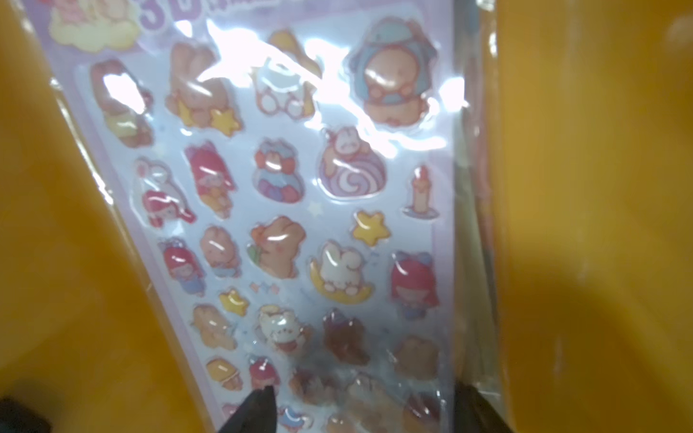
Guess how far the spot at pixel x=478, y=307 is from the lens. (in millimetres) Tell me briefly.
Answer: Maybe 83 millimeters.
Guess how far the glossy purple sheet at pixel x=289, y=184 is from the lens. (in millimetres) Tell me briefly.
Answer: Maybe 81 millimeters.
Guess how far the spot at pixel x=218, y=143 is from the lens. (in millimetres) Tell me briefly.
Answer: Maybe 81 millimeters.
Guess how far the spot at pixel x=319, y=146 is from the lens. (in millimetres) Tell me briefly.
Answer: Maybe 75 millimeters.
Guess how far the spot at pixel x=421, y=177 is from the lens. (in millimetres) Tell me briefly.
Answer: Maybe 72 millimeters.
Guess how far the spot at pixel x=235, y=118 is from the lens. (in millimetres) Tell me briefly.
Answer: Maybe 77 millimeters.
